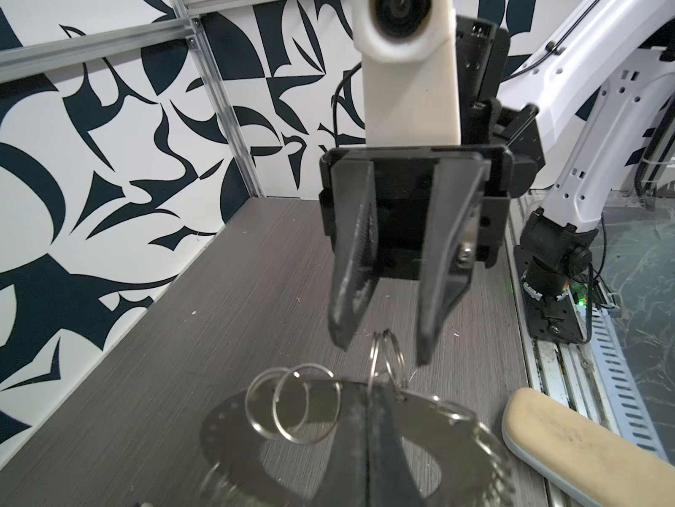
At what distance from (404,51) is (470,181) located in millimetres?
57

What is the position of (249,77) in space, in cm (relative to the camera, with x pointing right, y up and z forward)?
(-22.0, 42.1, 73.1)

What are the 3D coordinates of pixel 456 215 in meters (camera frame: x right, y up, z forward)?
(0.049, 0.015, 0.111)

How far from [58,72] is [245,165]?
0.435 m

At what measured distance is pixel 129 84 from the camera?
594 mm

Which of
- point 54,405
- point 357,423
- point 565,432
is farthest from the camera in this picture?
point 54,405

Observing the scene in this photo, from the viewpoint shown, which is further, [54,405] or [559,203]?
[54,405]

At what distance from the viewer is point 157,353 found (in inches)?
21.47

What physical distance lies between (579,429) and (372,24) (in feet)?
1.336

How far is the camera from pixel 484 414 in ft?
1.188

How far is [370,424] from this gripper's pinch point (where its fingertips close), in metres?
0.020

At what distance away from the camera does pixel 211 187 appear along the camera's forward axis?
31.67 inches

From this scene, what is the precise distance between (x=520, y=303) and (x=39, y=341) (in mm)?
796

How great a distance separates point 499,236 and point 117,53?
0.741 meters

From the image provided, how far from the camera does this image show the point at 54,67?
0.468m

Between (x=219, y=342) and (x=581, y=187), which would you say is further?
(x=219, y=342)

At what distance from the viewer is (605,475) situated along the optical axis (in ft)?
0.856

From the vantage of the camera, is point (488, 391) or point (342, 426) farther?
point (488, 391)

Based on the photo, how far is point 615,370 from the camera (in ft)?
1.176

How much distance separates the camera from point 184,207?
73.5 cm

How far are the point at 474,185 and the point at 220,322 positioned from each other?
1.805 ft

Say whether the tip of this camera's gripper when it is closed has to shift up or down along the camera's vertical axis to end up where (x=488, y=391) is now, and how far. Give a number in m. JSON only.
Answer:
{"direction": "down", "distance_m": 0.130}

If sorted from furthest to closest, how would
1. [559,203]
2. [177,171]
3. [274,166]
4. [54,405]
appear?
1. [274,166]
2. [177,171]
3. [54,405]
4. [559,203]

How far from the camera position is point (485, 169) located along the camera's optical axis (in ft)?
0.397

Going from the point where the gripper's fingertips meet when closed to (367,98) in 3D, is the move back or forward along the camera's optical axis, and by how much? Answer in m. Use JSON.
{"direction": "forward", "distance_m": 0.052}

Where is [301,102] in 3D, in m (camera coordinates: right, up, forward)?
(-0.087, 0.363, 0.728)

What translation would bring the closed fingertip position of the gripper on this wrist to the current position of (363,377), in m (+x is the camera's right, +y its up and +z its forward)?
(0.033, -0.126, 0.336)
